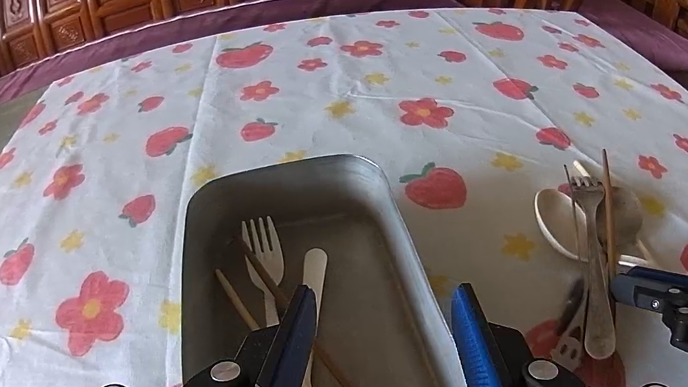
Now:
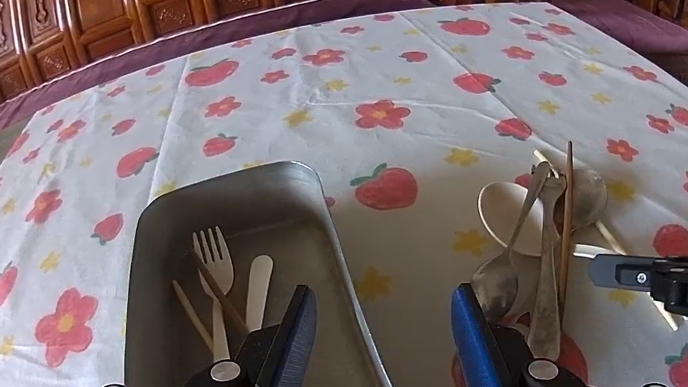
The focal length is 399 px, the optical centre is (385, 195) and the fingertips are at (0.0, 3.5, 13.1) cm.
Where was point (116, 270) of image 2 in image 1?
[149, 255]
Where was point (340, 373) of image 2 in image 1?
[398, 370]
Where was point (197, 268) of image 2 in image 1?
[245, 258]
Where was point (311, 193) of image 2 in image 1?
[371, 189]
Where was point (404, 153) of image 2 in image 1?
[450, 154]
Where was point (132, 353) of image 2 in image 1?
[187, 345]
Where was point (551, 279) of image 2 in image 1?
[601, 283]
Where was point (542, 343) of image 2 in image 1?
[598, 338]
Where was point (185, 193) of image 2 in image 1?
[237, 179]
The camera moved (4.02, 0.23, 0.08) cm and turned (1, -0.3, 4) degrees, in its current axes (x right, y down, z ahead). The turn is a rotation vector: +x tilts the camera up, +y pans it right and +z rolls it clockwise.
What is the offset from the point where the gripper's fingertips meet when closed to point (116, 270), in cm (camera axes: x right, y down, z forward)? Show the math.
Same point in image 1: (149, 255)
Lens distortion: too large to triangulate
Estimated depth ≈ 25.6 cm
Right of the camera ≈ -21.0 cm
Down from the camera ≈ 5.8 cm
From the fingertips = (right, down, depth) − fingertips = (-21.0, 5.8, 25.6) − (0.0, 3.5, 13.1) = (-21.0, 2.3, 12.5) cm
Is that point where the fingertips would close? no
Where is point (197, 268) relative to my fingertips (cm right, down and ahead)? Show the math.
Same point in image 1: (245, 258)
Lens distortion: too large to triangulate
Estimated depth ≈ 24.8 cm
Right of the camera ≈ -12.8 cm
Down from the camera ≈ 5.0 cm
From the fingertips = (right, down, depth) − fingertips = (-12.8, 5.0, 24.8) − (0.0, 3.5, 13.1) = (-12.8, 1.5, 11.7) cm
Is that point where the fingertips would close? no
